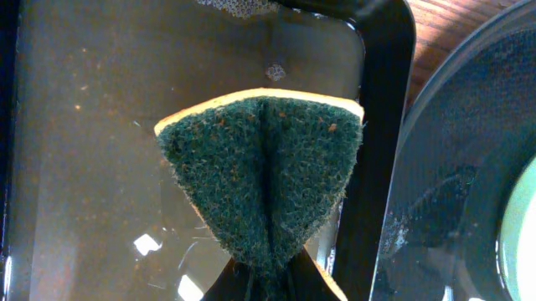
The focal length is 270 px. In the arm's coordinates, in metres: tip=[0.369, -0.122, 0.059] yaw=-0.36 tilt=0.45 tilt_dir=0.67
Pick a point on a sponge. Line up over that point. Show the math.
Sponge: at (264, 176)
Going straight down, the gripper lands at: (268, 247)
Offset right in the picture ≈ -0.006 m
Offset up in the picture ≈ 0.029 m
Picture right, in the arm's axes = (cos(yaw), sin(yaw)) = (cos(-0.36), sin(-0.36)) = (0.936, -0.352)
Picture up, in the arm's axes = (-sin(yaw), cos(yaw)) = (0.352, 0.936)
Move = offset right * picture right + offset up * picture up = -0.006 * (0.936, -0.352) + 0.029 * (0.352, 0.936) = (0.005, 0.029) m
New position = tip + move = (0.369, -0.122) + (0.005, 0.029) = (0.374, -0.093) m
Distance to move = sqrt(0.005^2 + 0.029^2) = 0.029 m
Lined up before the move (within 0.02 m)? 0.029 >= 0.02, so no
